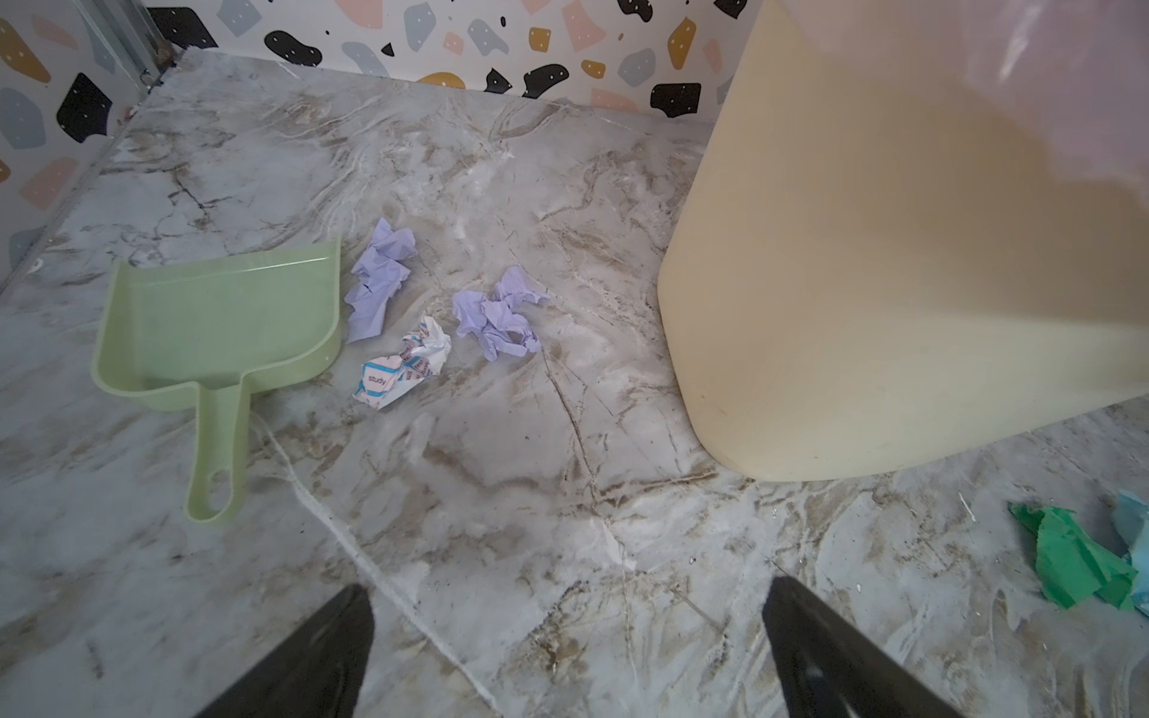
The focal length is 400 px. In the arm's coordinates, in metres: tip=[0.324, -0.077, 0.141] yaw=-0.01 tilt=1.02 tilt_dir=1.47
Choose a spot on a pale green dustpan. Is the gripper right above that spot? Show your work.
Pale green dustpan: pixel (217, 323)
Where the gripper would land: (525, 627)
Offset right in the picture ≈ -0.203 m
Offset up in the picture ≈ 0.158 m
Picture right, in the arm's axes = (cos(yaw), sin(yaw)) = (cos(-0.01), sin(-0.01)) = (1.000, -0.010)
Picture up, in the arm's axes = (-sin(yaw), cos(yaw)) = (0.010, 1.000)
Move = offset right × picture right + offset up × picture up = -0.203 × (1.000, -0.010) + 0.158 × (0.010, 1.000) = (-0.201, 0.160) m
New position = tip + move = (0.324, -0.077) + (-0.201, 0.160) = (0.123, 0.083) m
Length of the move = √((-0.201)² + 0.160²) = 0.257 m
Lined up (within 0.02 m)? 0.257 ≥ 0.02, so no
